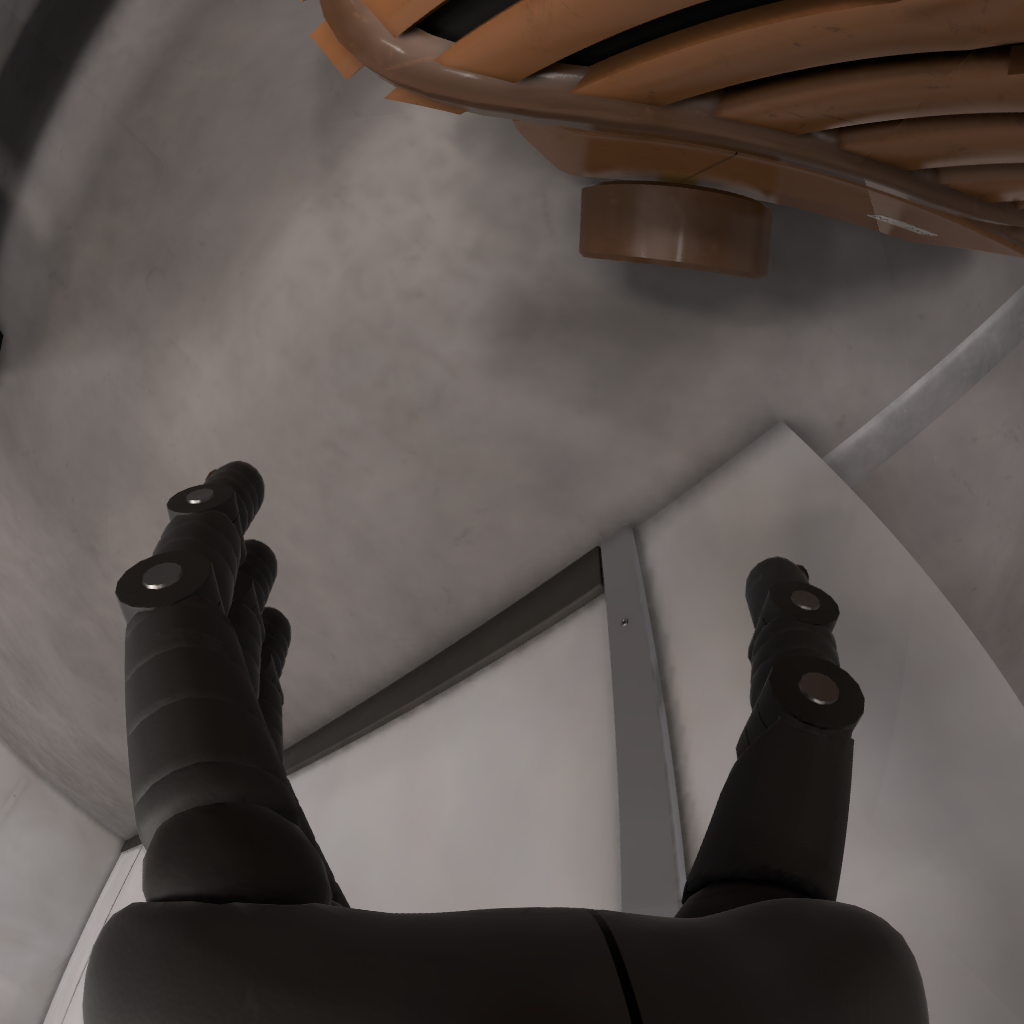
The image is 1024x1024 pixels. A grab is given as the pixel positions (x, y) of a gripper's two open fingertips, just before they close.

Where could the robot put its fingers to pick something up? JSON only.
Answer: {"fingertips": [[677, 281], [685, 175]]}

